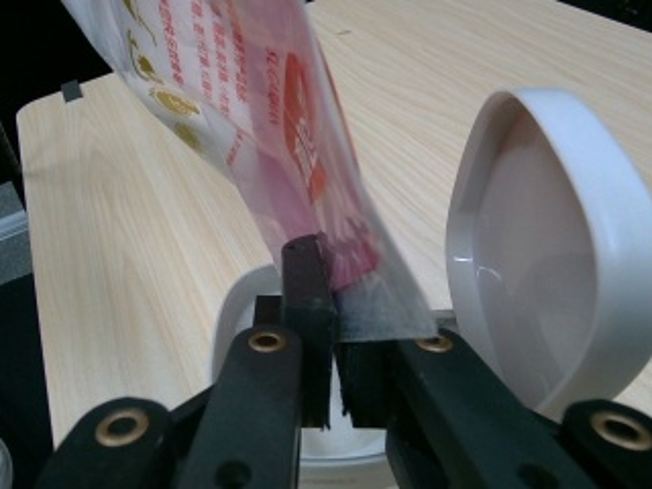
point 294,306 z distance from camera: 79 mm
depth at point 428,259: 294 mm
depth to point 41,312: 287 mm
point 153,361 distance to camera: 259 mm
